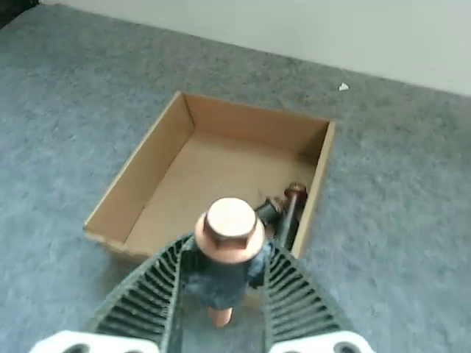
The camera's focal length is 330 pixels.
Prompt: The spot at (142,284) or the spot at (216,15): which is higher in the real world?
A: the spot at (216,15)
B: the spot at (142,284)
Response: B

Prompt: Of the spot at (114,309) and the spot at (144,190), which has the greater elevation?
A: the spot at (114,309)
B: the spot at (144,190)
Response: A

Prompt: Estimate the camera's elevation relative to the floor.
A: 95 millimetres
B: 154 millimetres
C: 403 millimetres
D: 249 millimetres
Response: D

